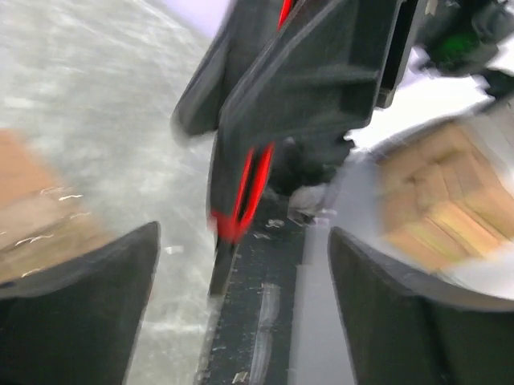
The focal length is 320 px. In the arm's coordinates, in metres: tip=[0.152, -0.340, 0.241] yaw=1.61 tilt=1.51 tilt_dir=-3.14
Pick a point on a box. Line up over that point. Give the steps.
Box: at (46, 228)
Going straight down, the gripper lands at: (243, 231)
Error right in the picture ≈ -0.086 m
Error up in the picture ≈ 0.028 m
Picture right, in the arm's axes = (cos(yaw), sin(yaw)) = (cos(1.61), sin(1.61)) = (-0.039, 0.999)
Picture up, in the arm's axes = (-sin(yaw), cos(yaw)) = (-0.999, -0.039)
Move = error right * picture right + error up * picture up = -0.086 * (-0.039, 0.999) + 0.028 * (-0.999, -0.039) = (-0.025, -0.087) m
Goal = tip + move = (0.152, -0.340) + (-0.025, -0.087) = (0.127, -0.427) m
Distance to move = sqrt((-0.025)^2 + (-0.087)^2) = 0.091 m
Lined up before moving (within 0.02 m)? 0.091 >= 0.02, so no
